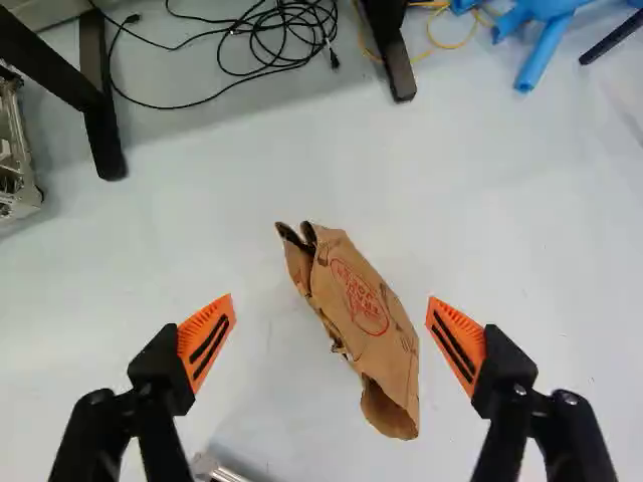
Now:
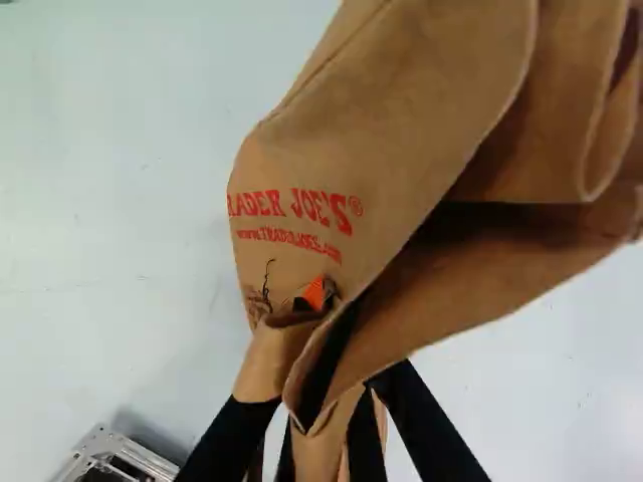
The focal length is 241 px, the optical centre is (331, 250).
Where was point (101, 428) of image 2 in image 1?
[200, 455]
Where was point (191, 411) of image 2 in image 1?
[262, 436]
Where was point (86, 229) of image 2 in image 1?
[182, 306]
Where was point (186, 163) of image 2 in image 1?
[241, 251]
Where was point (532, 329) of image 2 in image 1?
[519, 319]
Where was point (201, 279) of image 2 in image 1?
[259, 326]
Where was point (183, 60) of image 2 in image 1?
[233, 193]
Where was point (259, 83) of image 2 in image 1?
[279, 195]
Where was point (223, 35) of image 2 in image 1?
[254, 174]
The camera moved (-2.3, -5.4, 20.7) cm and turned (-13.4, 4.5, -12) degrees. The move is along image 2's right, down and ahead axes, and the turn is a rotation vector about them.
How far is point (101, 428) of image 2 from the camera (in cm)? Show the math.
In image 1: (200, 455)
Lens distortion: too large to triangulate
Depth ≈ 42.3 cm
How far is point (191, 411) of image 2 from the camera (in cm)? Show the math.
In image 1: (262, 436)
Lens distortion: small
Without the rotation = (262, 436) rotated by (13.4, -4.5, 12) degrees = (223, 345)
Disparity in y = 345 − 411 = -66 px
Pixels from centre = 345 − 250 = 95 px
Depth = (focal length × move down − pixels from centre × move ahead) / disparity = (241 × (-5.4) − 95 × 20.7) / (-66) = (-1301.4 − 1966.5) / (-66) = -3267.9 / (-66) = 49.5 cm
